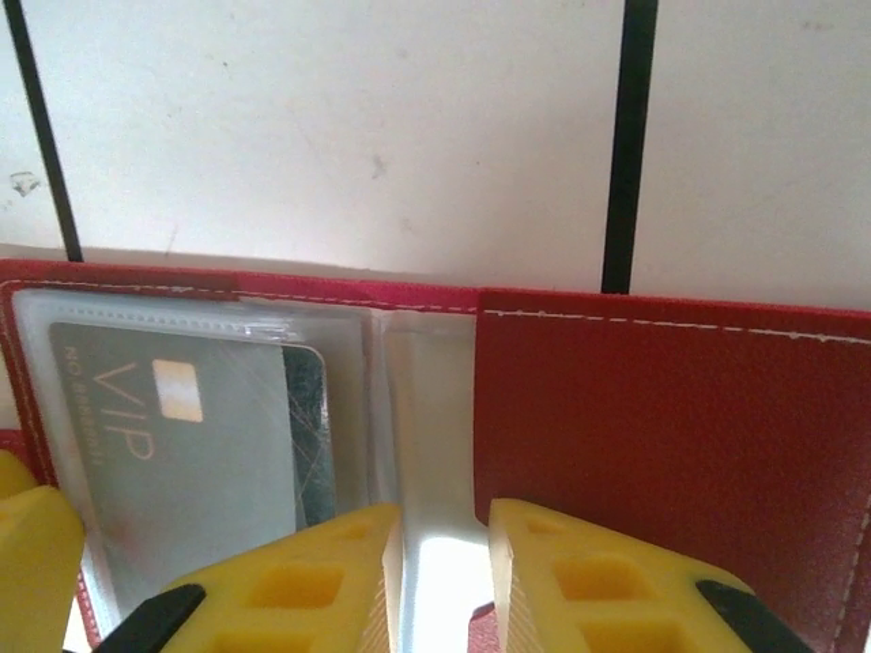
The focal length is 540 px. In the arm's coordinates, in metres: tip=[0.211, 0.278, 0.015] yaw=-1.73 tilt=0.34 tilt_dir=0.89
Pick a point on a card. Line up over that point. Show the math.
Card: pixel (177, 449)
Going straight down, the gripper lands at: (449, 524)
Error right in the image ≈ -0.050 m
Error up in the image ≈ 0.011 m
Image right, in the arm's axes = (cos(yaw), sin(yaw)) = (cos(-1.73), sin(-1.73)) = (-0.159, -0.987)
Image up, in the arm's axes = (-sin(yaw), cos(yaw)) = (0.987, -0.159)
Move = error right · image right + error up · image up = -0.050 · (-0.159, -0.987) + 0.011 · (0.987, -0.159) = (0.019, 0.048) m
New position = tip + move = (0.211, 0.278) + (0.019, 0.048) = (0.230, 0.326) m
Distance to move = √(0.019² + 0.048²) = 0.052 m
Already lined up (within 0.02 m)? 0.052 ≥ 0.02, so no
